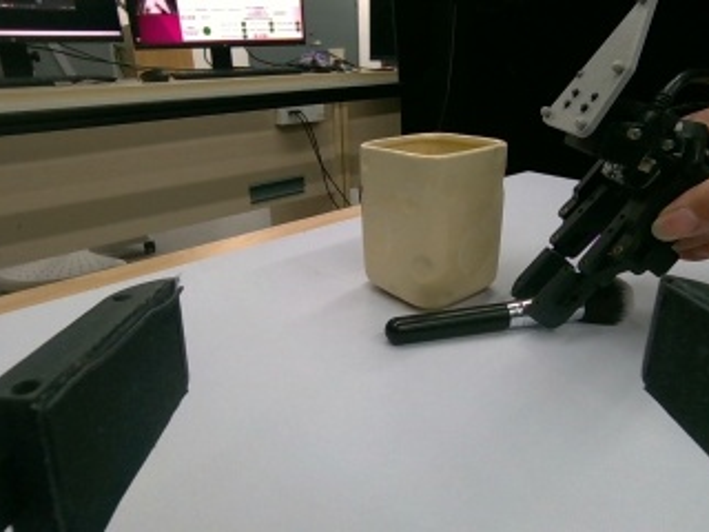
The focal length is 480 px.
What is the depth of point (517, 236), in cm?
47.2
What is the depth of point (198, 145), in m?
1.442
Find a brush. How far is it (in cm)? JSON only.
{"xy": [457, 324], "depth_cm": 30.2}
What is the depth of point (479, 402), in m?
0.247
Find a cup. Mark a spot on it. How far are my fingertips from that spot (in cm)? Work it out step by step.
Where the fingertips would meet: pixel (403, 297), depth ~ 11.4 cm
Cup: pixel (433, 218), depth ~ 30.3 cm
Ahead = object depth - fingertip depth = 30.3 - 11.4 = 18.9 cm
Right of the fingertips ~ 3.5 cm
Down from the fingertips ~ -3.7 cm
Total distance = sqrt(ahead**2 + right**2 + down**2) = sqrt(18.9**2 + 3.5**2 + (-3.7)**2) = 19.6 cm
